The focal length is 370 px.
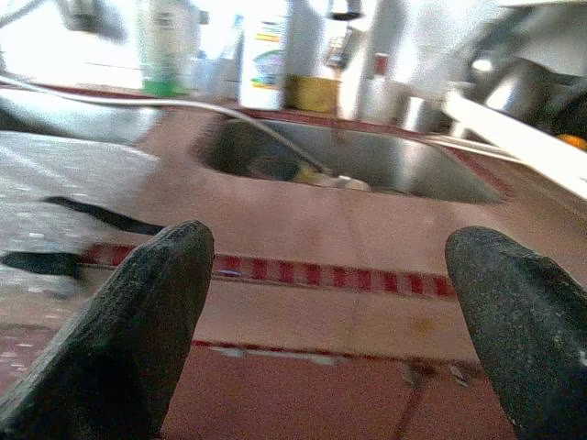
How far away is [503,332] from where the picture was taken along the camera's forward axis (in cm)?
7.6

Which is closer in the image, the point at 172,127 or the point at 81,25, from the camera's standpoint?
the point at 172,127

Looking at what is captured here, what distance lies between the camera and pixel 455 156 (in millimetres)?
613

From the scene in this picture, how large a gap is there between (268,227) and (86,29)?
0.584 meters

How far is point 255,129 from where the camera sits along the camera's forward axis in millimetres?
652

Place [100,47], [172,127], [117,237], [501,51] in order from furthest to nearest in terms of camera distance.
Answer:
[100,47], [501,51], [172,127], [117,237]

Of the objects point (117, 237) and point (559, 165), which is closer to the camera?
point (117, 237)

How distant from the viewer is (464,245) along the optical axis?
0.314 ft

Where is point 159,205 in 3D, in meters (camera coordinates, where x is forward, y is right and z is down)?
(0.312, -0.114, -0.005)

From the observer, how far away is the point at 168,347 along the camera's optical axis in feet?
0.234

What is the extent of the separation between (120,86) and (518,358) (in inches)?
31.66

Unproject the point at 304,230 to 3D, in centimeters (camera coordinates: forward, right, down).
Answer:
(31.6, 0.9, 1.6)

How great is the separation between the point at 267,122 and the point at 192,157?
26.8 cm

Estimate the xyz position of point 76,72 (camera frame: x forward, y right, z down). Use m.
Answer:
(0.711, -0.420, -0.268)

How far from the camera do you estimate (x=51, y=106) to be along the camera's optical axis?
652mm

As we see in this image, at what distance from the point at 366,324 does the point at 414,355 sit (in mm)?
59

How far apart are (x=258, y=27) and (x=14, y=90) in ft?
1.440

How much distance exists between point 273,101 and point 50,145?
0.400 metres

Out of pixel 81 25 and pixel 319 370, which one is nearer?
pixel 319 370

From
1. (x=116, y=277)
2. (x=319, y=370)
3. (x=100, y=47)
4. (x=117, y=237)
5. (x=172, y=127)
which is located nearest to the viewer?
(x=116, y=277)

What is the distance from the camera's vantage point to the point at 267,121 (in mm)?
665

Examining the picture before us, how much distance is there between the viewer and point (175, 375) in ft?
0.252

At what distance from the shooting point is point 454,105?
64.0 cm
